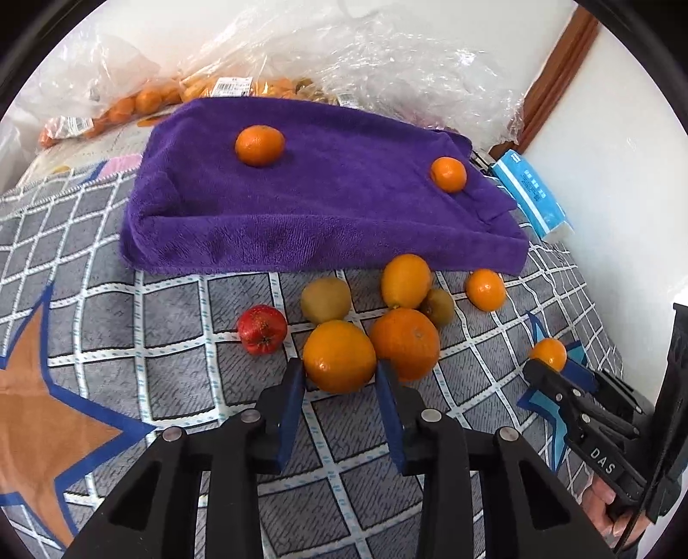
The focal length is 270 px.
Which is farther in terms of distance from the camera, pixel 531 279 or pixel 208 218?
pixel 531 279

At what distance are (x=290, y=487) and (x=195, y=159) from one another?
0.22 metres

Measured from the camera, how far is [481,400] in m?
0.15

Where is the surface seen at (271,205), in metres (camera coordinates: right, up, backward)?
(-0.046, 0.065, -0.173)

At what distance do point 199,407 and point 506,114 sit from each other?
610 millimetres

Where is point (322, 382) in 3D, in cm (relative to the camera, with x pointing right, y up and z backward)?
(-0.7, -3.5, -10.9)

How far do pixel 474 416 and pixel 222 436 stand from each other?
0.14 m

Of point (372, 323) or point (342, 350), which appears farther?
point (372, 323)

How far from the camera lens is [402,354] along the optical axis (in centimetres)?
12.4

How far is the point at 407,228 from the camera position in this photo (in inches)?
6.19

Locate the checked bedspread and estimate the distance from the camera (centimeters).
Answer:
(172,327), 11.8 centimeters

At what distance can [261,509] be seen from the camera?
84 millimetres

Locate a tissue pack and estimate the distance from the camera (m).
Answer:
[533, 194], 0.301 m

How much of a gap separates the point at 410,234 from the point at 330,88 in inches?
10.06

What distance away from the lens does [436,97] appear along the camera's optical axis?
0.897 feet

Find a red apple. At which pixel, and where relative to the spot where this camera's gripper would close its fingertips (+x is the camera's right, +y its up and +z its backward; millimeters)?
(262, 329), offset (-34, 21, 13)

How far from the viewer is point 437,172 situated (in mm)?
245

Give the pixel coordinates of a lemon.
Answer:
(405, 281)

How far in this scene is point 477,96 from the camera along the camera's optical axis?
253mm

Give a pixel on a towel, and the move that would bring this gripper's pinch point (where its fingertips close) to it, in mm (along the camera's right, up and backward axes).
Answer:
(327, 202), offset (-8, 109, -64)

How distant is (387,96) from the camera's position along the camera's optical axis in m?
0.28

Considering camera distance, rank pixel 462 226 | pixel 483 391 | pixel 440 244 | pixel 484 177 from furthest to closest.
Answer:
1. pixel 484 177
2. pixel 462 226
3. pixel 440 244
4. pixel 483 391
